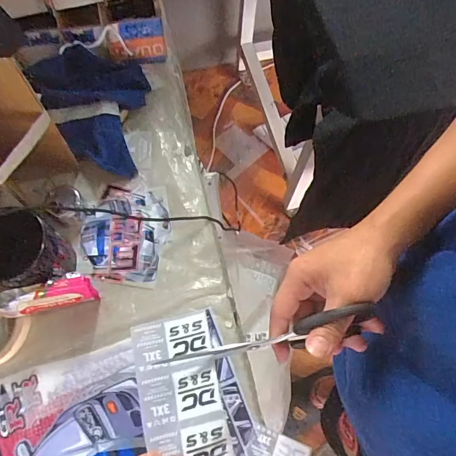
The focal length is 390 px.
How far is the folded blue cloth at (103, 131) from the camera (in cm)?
51.1
